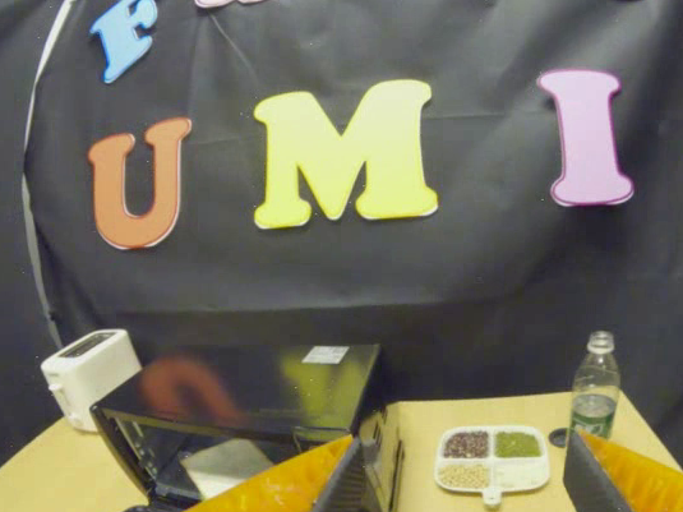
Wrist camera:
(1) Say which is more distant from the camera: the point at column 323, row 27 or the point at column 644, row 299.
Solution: For the point at column 323, row 27 versus the point at column 644, row 299, the deeper object is the point at column 323, row 27.
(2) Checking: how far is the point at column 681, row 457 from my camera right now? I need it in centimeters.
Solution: Measured from the camera, the point at column 681, row 457 is 60.0 cm away.
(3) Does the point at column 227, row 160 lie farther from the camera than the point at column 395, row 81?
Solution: Yes.
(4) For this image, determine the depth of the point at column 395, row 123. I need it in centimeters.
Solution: Measured from the camera, the point at column 395, row 123 is 68.9 cm away.
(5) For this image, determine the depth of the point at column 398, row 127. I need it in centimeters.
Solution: The range from the camera to the point at column 398, row 127 is 68.8 cm.
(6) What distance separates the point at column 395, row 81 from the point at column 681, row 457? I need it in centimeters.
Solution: A straight line from the point at column 395, row 81 to the point at column 681, row 457 would be 113.2 cm long.
